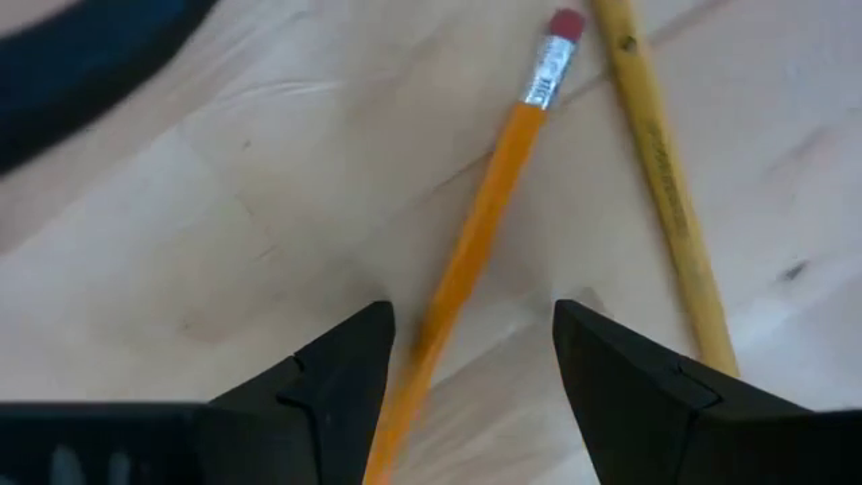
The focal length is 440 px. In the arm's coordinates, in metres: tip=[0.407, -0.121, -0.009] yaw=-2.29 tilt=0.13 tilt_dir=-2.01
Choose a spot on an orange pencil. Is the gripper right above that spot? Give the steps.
Orange pencil: pixel (472, 256)
Spot straight below the gripper: (474, 323)
Gap right in the picture ≈ -0.002 m
Gap up in the picture ≈ 0.020 m
Picture right, in the arm's axes = (cos(yaw), sin(yaw)) = (cos(-2.29), sin(-2.29)) = (-0.659, -0.752)
Picture up, in the arm's axes = (-sin(yaw), cos(yaw)) = (0.752, -0.659)
Move = gap right × picture right + gap up × picture up = -0.002 × (-0.659, -0.752) + 0.020 × (0.752, -0.659) = (0.016, -0.012) m
Goal = tip + move = (0.407, -0.121) + (0.016, -0.012) = (0.423, -0.133) m
Distance to move = √(0.016² + (-0.012)²) = 0.02000 m
Lined up (within 0.02 m)? 0.02000 ≥ 0.02, so no
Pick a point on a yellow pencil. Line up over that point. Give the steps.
Yellow pencil: pixel (660, 177)
Spot straight below the gripper: (474, 323)
Gap right in the picture ≈ 0.039 m
Gap up in the picture ≈ 0.037 m
Picture right, in the arm's axes = (cos(yaw), sin(yaw)) = (cos(-2.29), sin(-2.29)) = (-0.659, -0.752)
Picture up, in the arm's axes = (-sin(yaw), cos(yaw)) = (0.752, -0.659)
Move = gap right × picture right + gap up × picture up = 0.039 × (-0.659, -0.752) + 0.037 × (0.752, -0.659) = (0.002, -0.054) m
Goal = tip + move = (0.407, -0.121) + (0.002, -0.054) = (0.409, -0.175) m
Distance to move = √(0.002² + (-0.054)²) = 0.054 m
Lined up before the move (within 0.02 m)? 0.054 ≥ 0.02, so no
